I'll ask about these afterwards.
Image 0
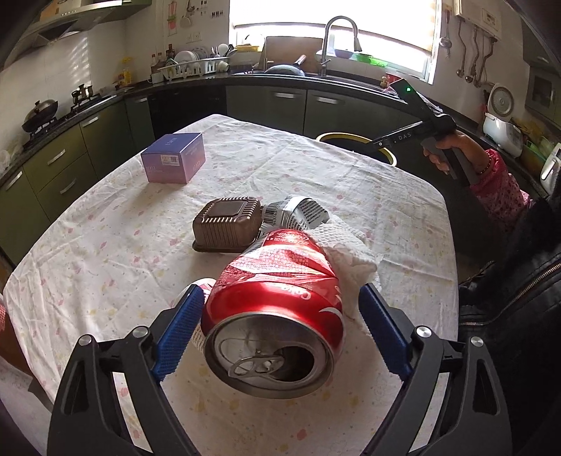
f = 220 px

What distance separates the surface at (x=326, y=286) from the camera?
9.9 cm, roughly.

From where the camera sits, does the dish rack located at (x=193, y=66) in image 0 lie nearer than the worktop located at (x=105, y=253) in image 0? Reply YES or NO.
NO

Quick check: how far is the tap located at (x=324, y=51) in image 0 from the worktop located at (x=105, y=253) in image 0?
My estimate is 137.5 cm.

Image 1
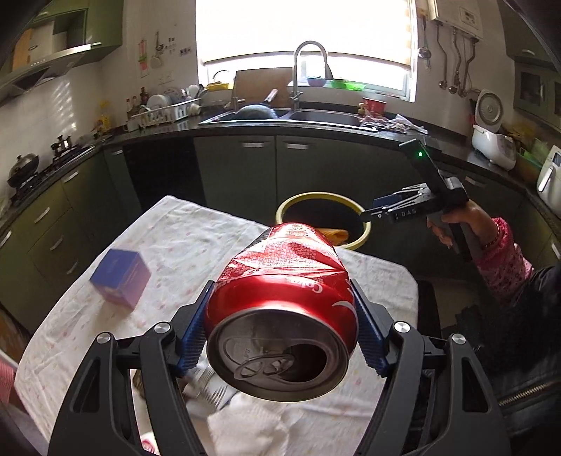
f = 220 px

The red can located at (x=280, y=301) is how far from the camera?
Approximately 7.7 cm.

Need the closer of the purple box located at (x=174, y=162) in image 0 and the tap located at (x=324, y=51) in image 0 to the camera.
The purple box is nearer.

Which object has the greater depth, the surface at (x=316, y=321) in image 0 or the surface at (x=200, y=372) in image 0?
The surface at (x=200, y=372) in image 0 is the farther one.

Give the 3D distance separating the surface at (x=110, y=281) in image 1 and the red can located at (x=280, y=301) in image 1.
Straight line: 31.3 cm.

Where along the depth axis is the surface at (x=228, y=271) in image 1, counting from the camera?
Somewhere near 9.5 cm.

